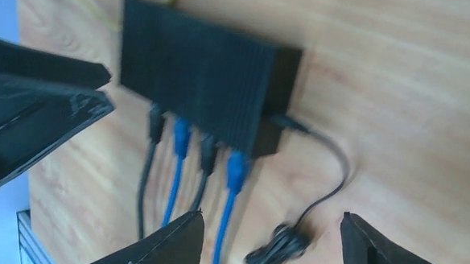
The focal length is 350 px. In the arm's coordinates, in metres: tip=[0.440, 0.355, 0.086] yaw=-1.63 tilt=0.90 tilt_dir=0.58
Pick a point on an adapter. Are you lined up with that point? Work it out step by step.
Adapter: pixel (210, 72)
Going straight down, the gripper lands at: (339, 192)
Offset right in the picture ~ -0.071 m
Offset up in the picture ~ 0.070 m
Picture right, in the arm's axes = (cos(yaw), sin(yaw)) = (cos(-1.63), sin(-1.63)) = (-0.059, -0.998)
Picture up, in the arm's axes = (-sin(yaw), cos(yaw)) = (0.998, -0.059)
Move = offset right * picture right + offset up * picture up = -0.071 * (-0.059, -0.998) + 0.070 * (0.998, -0.059) = (0.074, 0.067) m
Target = tip + move = (0.440, 0.355) + (0.074, 0.067) = (0.514, 0.422) m
Length of the move = sqrt(0.074**2 + 0.067**2) = 0.100 m
Lined up (within 0.02 m)? 0.100 >= 0.02, so no
